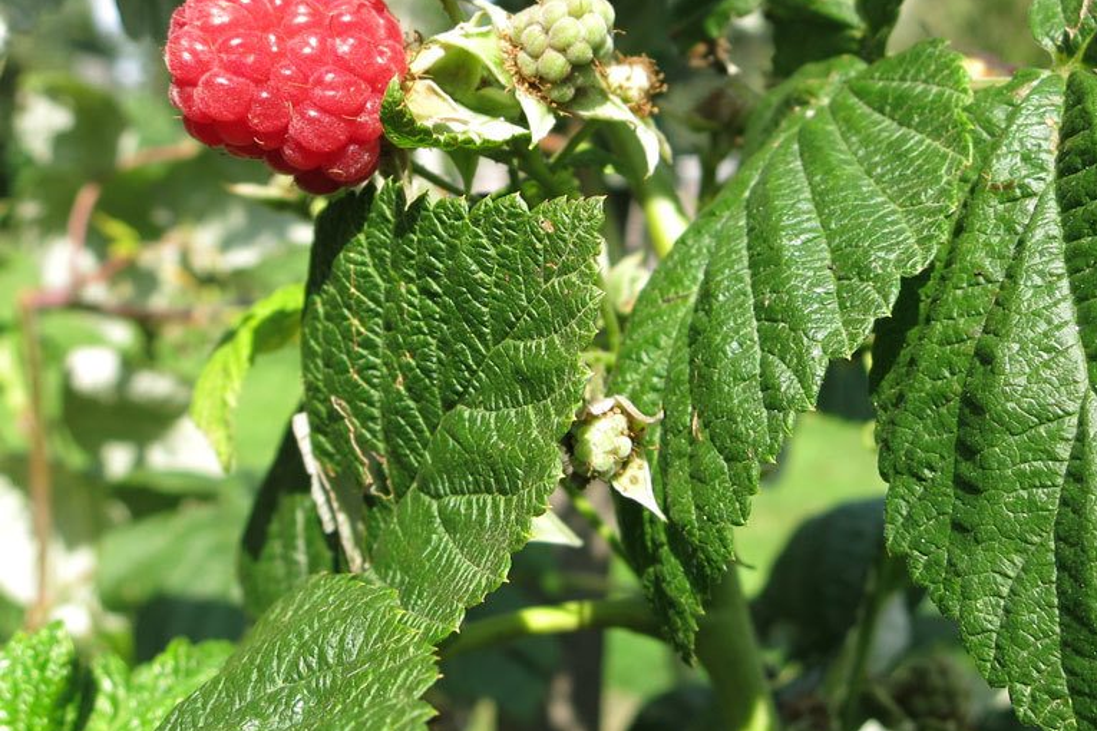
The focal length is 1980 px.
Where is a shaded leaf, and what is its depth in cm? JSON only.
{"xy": [283, 533], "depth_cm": 20.6}
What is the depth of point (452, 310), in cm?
17.3
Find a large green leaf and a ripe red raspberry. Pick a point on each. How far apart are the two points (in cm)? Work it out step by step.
Large green leaf: pixel (782, 293), depth ≈ 17.5 cm
Ripe red raspberry: pixel (286, 75), depth ≈ 17.5 cm
Difference in the image plane ≈ 4.8 cm
Depth difference = 17.5 - 17.5 = 0.0 cm
Total distance = √(difference in the image plane² + depth difference²) = √(4.8² + 0.0²) = 4.8 cm
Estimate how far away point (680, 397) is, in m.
0.177
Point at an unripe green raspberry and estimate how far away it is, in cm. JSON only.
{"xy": [561, 42], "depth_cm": 17.6}
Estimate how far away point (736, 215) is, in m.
0.185
